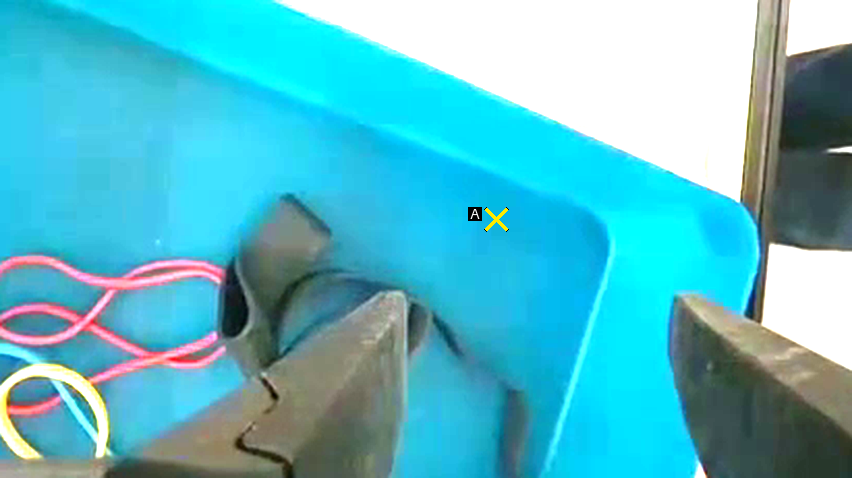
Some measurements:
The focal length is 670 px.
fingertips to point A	5.6 inches
